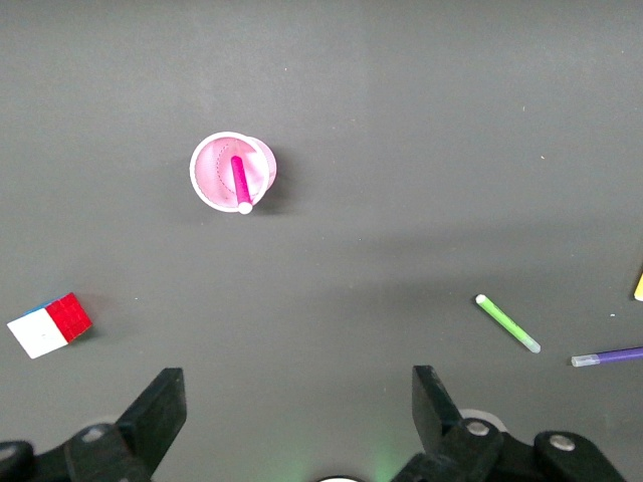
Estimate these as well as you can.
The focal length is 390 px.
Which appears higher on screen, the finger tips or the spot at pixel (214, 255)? the spot at pixel (214, 255)
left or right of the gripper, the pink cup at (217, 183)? left
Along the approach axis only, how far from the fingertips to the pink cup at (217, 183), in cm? 36.3
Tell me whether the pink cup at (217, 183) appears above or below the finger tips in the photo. above
